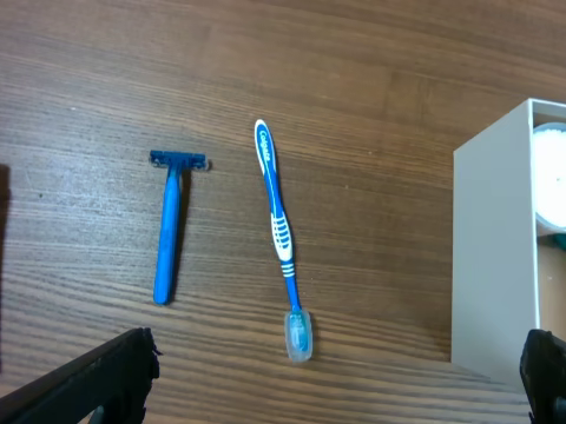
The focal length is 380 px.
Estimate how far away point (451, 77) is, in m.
0.36
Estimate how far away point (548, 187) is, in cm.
26.6
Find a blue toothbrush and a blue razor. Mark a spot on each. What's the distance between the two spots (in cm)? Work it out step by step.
Blue toothbrush: at (298, 337), depth ≈ 27.0 cm
Blue razor: at (178, 160), depth ≈ 28.4 cm
Difference across the image ≈ 15.6 cm
Depth difference = 28.4 − 27.0 = 1.4 cm
Total distance = √(difference across the image² + depth difference²) = √(15.6² + 1.4²) = 15.7 cm
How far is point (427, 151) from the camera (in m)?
0.34
